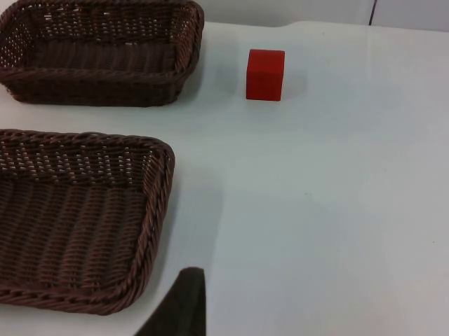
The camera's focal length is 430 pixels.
What is the distance between the camera and the red cube? I need it in cm. Leave out the unit.
Answer:
56
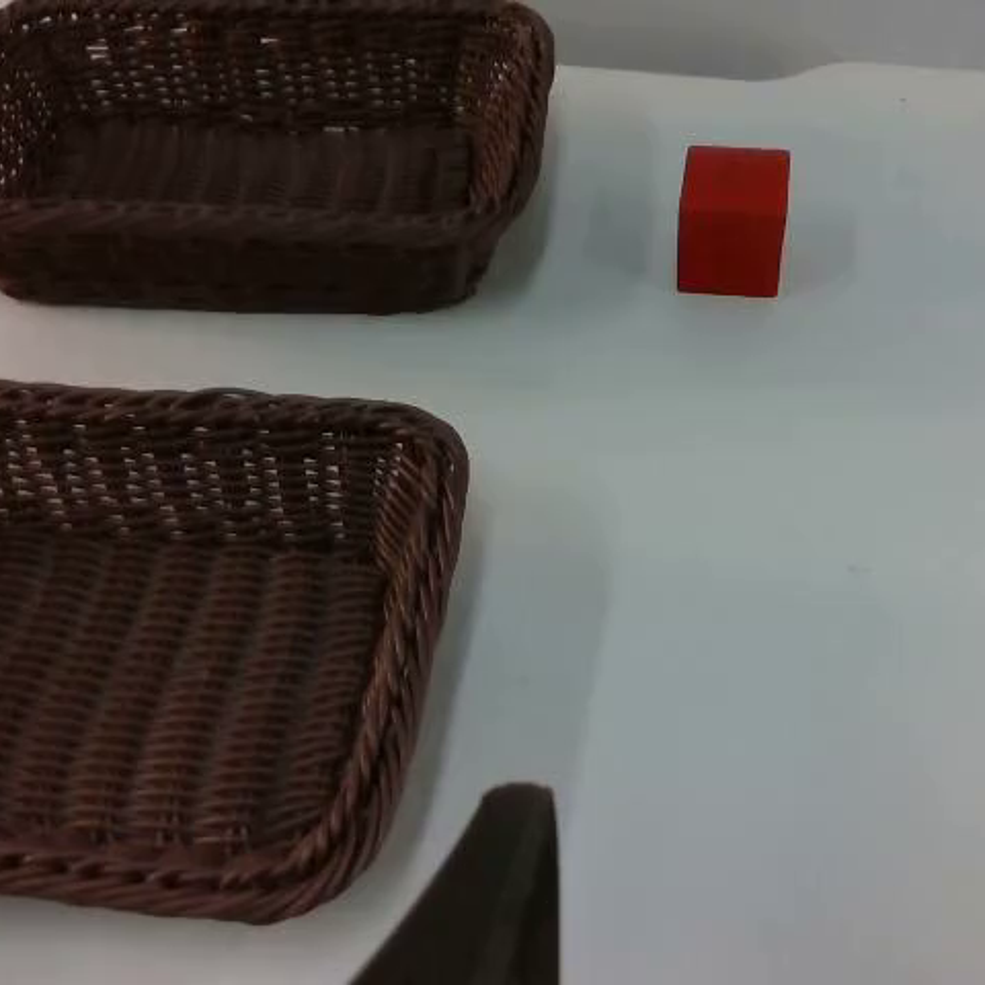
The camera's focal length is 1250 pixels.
What is the distance between the camera and the red cube? I need it in cm. Leave out the unit.
Answer:
56
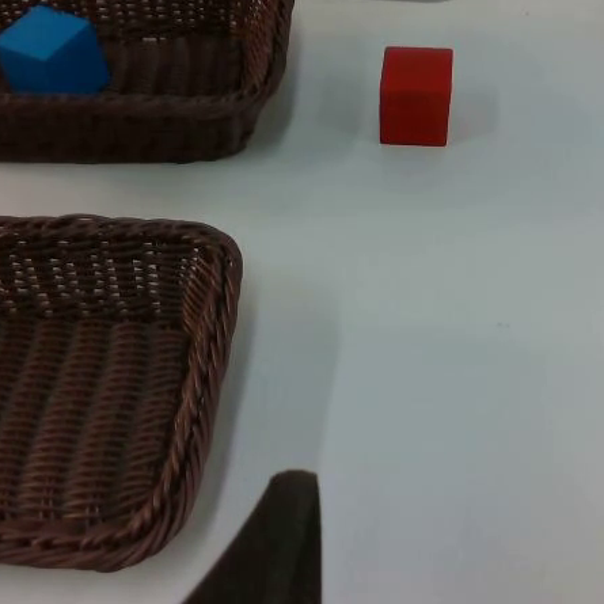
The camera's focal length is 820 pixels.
What is the distance between the camera and the red cube? I need it in cm. Leave out the unit.
Answer:
56
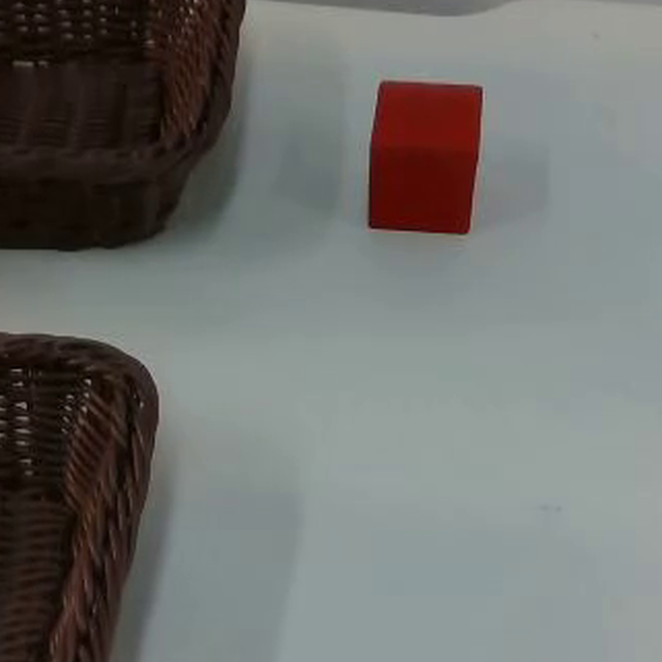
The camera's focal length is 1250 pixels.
What is the distance between the camera and the red cube? I need it in cm. Leave out the unit.
Answer:
56
